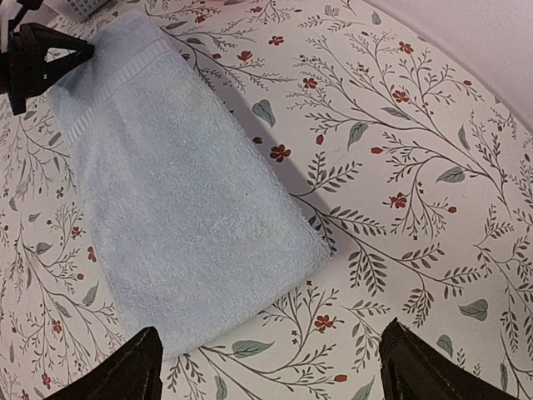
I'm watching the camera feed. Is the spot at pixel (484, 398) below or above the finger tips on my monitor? Below.
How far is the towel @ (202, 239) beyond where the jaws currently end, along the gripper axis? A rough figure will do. About 118 mm.
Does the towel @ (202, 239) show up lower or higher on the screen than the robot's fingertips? Higher.
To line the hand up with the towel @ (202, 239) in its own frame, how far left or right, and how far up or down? Left by 51 mm, down by 32 mm.
